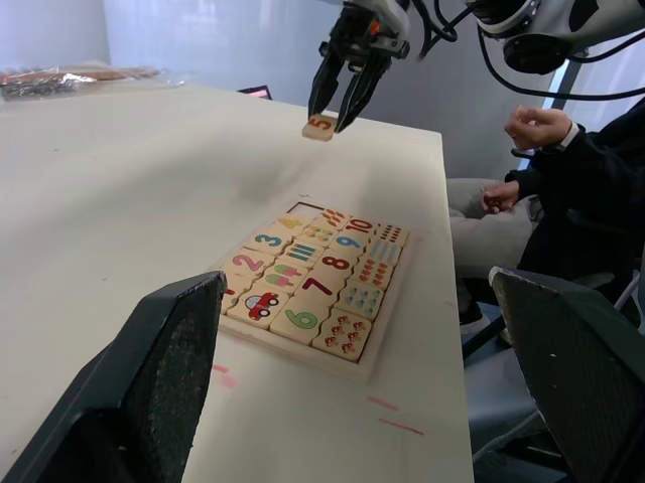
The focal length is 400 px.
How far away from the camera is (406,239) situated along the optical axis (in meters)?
0.370

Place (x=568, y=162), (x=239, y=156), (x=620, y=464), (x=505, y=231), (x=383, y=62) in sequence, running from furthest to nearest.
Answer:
(x=505, y=231)
(x=568, y=162)
(x=239, y=156)
(x=383, y=62)
(x=620, y=464)

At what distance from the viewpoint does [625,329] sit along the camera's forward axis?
0.066 meters

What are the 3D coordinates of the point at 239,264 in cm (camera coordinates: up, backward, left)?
(-1.6, -29.0, 6.1)

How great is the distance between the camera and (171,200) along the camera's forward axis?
14.45 inches

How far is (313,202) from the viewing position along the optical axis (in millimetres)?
412

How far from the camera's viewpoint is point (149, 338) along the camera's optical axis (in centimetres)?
6.4

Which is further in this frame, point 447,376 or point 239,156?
point 239,156

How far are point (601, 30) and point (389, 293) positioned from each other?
12.62 inches

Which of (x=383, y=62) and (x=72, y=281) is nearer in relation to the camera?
(x=72, y=281)

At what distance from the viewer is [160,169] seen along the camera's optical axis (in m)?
0.426

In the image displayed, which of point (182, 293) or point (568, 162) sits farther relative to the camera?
point (568, 162)

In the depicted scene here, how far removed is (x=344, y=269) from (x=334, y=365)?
9.6 cm

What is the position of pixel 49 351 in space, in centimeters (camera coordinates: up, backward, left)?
(-5.6, -19.9, 13.9)

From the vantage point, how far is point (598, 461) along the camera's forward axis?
0.066 meters

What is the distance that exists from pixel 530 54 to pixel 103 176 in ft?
1.468

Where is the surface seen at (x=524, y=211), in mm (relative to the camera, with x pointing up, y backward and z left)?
(85, -1101, -564)

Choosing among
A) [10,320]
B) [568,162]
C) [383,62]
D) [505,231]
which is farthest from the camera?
[505,231]

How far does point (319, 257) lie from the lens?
12.43 inches

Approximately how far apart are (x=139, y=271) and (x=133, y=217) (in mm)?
80

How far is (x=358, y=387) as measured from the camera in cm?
21.2

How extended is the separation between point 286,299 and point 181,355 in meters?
0.190

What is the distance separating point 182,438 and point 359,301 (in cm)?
20.6
